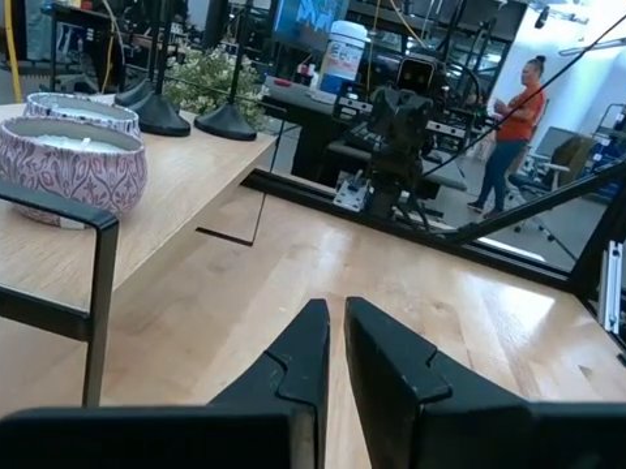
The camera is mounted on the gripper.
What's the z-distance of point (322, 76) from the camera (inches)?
49.6 in.
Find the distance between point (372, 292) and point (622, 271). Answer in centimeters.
Approximately 43.9 cm.
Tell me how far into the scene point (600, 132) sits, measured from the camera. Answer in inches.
About 163.4 in from the camera.
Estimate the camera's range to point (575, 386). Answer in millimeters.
Close to 462 mm.
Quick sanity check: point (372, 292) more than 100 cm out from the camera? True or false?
False
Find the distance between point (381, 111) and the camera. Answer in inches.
That's 21.8 in.
